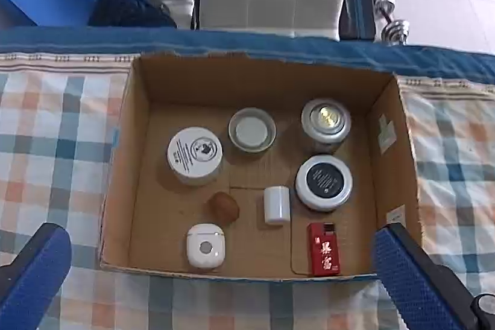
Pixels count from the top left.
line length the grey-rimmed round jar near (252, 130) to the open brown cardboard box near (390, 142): 18.3 cm
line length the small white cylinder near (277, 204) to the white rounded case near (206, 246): 10.0 cm
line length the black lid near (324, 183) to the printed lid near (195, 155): 16.4 cm
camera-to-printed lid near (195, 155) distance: 44.9 cm
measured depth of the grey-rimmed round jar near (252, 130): 48.9 cm
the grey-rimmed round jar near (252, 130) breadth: 6.4 cm
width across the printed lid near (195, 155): 6.8 cm
